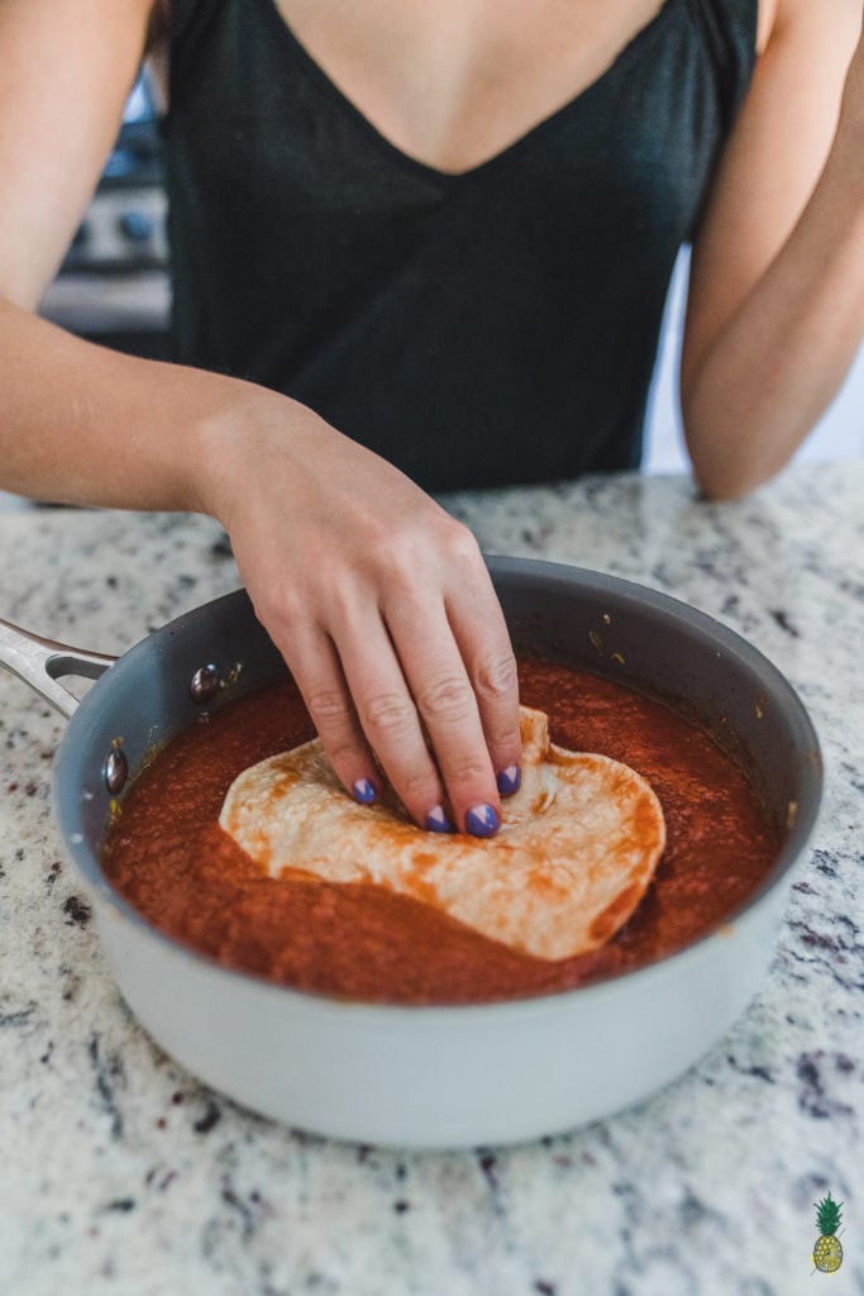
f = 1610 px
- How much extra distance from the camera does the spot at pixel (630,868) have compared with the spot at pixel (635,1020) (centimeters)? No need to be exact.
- Around 8 centimetres, I think.
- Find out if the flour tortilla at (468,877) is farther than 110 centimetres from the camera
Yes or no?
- No.
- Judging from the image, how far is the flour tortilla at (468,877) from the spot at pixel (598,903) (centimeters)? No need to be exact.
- Straight line: 5 centimetres.
